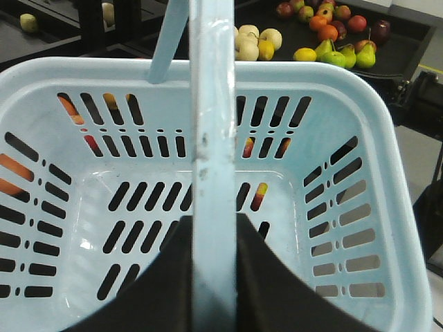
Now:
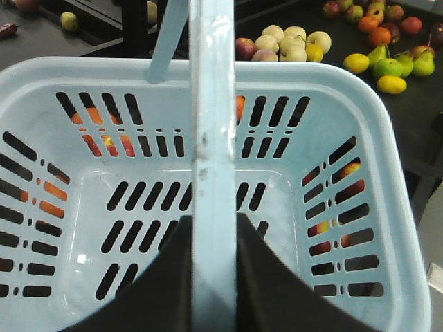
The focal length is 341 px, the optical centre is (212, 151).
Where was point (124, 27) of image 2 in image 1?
[81, 25]
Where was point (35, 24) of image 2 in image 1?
out of view
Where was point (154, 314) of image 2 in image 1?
on the gripper
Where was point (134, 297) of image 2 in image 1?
on the gripper
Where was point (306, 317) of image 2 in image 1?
on the gripper
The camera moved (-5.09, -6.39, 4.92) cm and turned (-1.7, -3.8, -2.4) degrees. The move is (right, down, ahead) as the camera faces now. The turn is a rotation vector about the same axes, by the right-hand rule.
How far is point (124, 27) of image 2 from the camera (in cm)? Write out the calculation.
Same point in image 1: (81, 25)
Lens distortion: small
With the camera's turn undone = (81, 25) rotated by (1.7, 3.8, 2.4) degrees = (110, 11)
Shift in y = 11 - 27 = -16 px
Pixels from centre = 11 - 151 = -140 px
Depth = (focal length * move down - pixels from centre * move ahead) / shift = (341 * (-6.39) - (-140) * 4.92) / (-16) = (-2178.99 - (-688.8)) / (-16) = -1490.19 / (-16) = 93.1 cm
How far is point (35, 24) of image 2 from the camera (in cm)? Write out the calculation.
Same point in image 1: out of view, so can't triangulate
Depth by eye ≈ 116.7 cm
